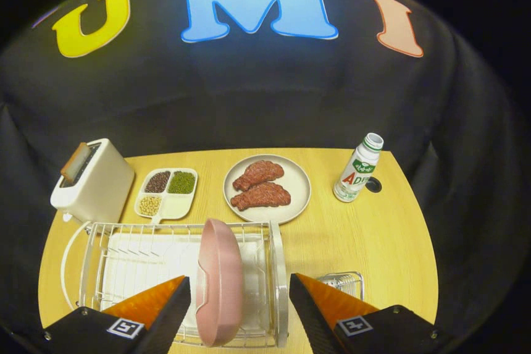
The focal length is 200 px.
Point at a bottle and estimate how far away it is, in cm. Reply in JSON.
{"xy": [363, 161], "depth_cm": 31.8}
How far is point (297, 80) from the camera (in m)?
0.387
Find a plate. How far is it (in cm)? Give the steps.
Pixel: (294, 181)
Opposite edges: (223, 185), (310, 191)
Size in the image = √((310 - 223)² + (191 - 185)²) = 87 px
True size ≈ 20.6 cm
Distance = focal length · true size / size in the image = 200 · 20.6 / 87 = 47.4 cm
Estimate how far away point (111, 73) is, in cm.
34.1
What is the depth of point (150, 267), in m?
0.371
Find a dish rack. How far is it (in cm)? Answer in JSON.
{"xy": [141, 254], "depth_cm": 39.0}
